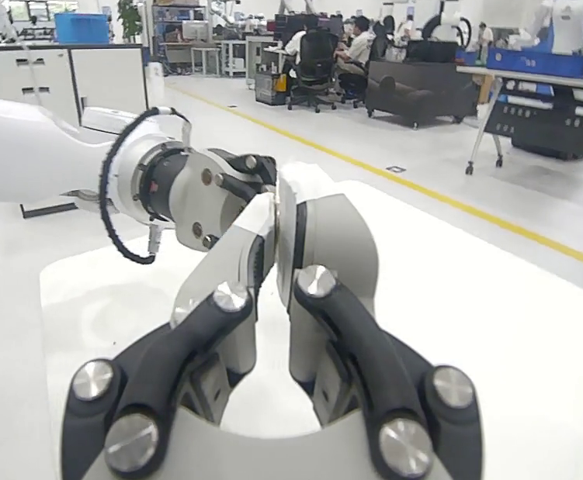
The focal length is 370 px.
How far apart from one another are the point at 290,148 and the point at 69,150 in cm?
288.4

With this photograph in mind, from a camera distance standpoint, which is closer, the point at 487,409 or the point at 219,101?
the point at 487,409

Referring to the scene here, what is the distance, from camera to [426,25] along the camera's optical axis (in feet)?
10.812

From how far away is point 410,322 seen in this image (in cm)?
44.7

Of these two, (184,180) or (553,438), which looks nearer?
(184,180)

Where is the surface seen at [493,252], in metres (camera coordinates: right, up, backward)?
(0.299, -0.016, -0.572)

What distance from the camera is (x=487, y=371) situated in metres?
0.390

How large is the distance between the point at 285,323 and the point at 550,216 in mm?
2202

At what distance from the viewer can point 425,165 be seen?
2.784 metres

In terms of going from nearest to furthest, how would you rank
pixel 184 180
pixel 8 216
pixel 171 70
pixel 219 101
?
pixel 184 180
pixel 8 216
pixel 219 101
pixel 171 70

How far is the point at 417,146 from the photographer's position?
3.194 meters

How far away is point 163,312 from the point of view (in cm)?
44.2

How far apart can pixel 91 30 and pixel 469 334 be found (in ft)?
9.964

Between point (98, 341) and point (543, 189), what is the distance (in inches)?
109.10

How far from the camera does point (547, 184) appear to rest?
8.224 ft

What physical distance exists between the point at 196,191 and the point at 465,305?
36.7cm

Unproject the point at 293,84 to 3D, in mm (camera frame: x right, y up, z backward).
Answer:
(70, 1901, -4318)

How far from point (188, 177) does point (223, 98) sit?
4.906 metres

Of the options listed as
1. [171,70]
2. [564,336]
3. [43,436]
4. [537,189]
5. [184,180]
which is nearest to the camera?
[184,180]

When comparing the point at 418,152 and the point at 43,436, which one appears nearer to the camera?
the point at 43,436

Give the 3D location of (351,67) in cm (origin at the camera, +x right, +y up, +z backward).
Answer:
(73.4, 201.8, -415.3)

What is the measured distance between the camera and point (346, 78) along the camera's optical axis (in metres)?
4.473

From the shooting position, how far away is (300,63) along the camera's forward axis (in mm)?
4055
